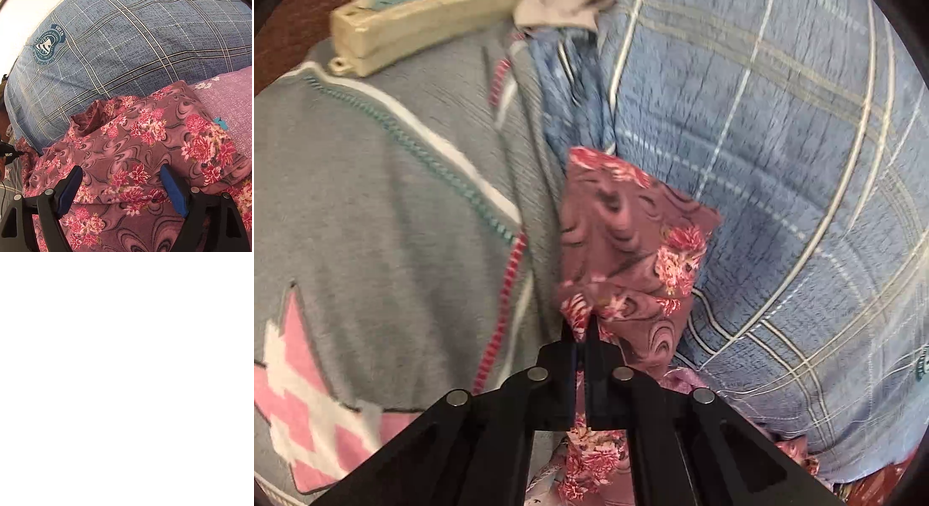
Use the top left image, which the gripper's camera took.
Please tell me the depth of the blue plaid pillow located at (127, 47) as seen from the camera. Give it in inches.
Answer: 9 in.
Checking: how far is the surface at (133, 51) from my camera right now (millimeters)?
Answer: 242 mm.
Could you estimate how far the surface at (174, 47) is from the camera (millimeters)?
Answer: 215 mm.
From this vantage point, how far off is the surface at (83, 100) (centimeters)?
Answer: 32 cm.
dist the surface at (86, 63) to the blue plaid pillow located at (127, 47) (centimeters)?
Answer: 11 cm.
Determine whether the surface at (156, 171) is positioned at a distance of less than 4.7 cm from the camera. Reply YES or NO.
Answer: NO.
